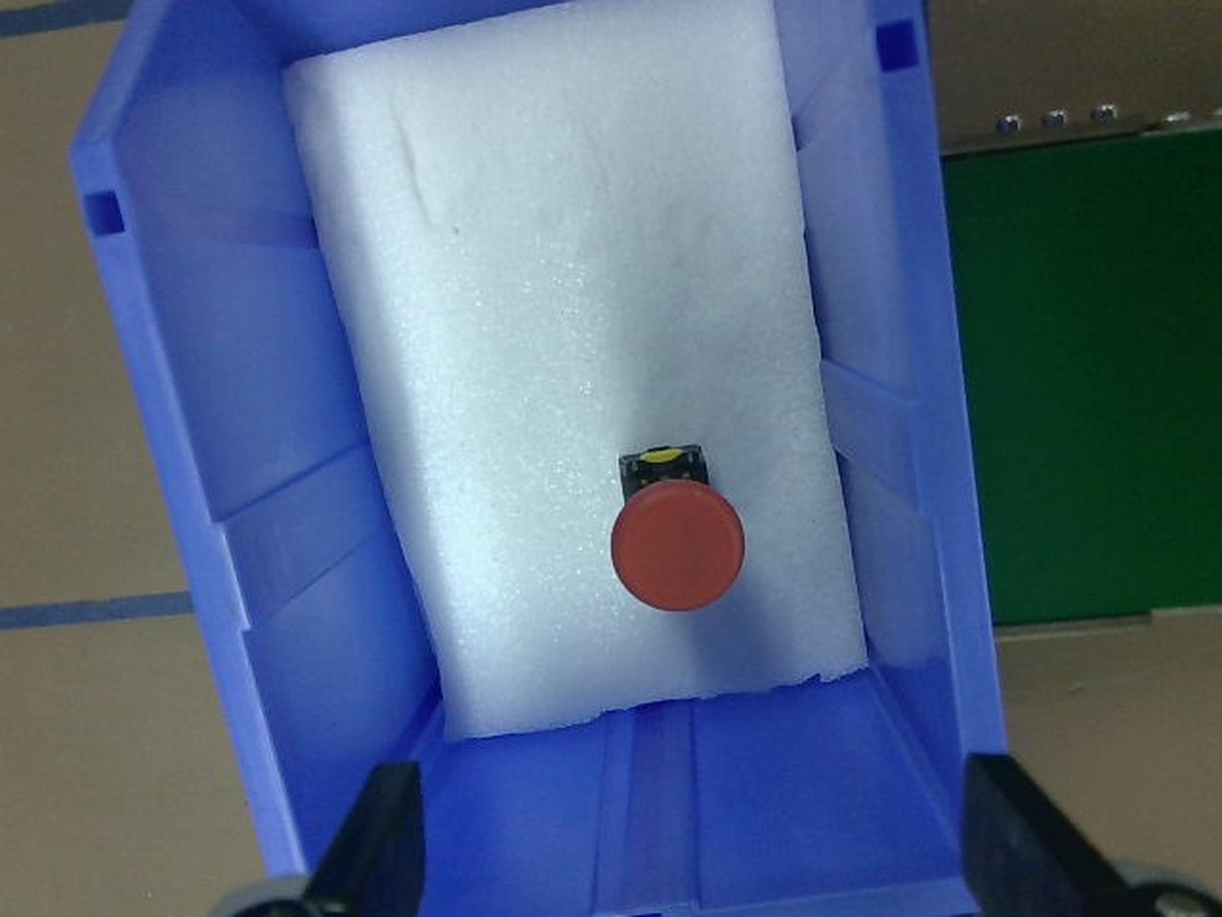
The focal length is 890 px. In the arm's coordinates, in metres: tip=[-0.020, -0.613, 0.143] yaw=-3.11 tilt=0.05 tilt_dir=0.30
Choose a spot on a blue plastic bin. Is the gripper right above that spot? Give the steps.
Blue plastic bin: at (791, 801)
Spot straight below the gripper: (677, 608)
Offset right in the image ≈ 0.033 m
Offset up in the image ≈ -0.057 m
Image right, in the arm's axes = (cos(yaw), sin(yaw)) = (cos(-3.11), sin(-3.11)) = (-1.000, -0.032)
Image up, in the arm's axes = (-sin(yaw), cos(yaw)) = (0.032, -1.000)
Move = offset right * image right + offset up * image up = 0.033 * (-1.000, -0.032) + (-0.057) * (0.032, -1.000) = (-0.035, 0.056) m
Goal = tip + move = (-0.020, -0.613) + (-0.035, 0.056) = (-0.055, -0.557) m
Distance to move = sqrt((-0.035)^2 + 0.056^2) = 0.066 m
Lined up (within 0.02 m)? 0.066 >= 0.02, so no
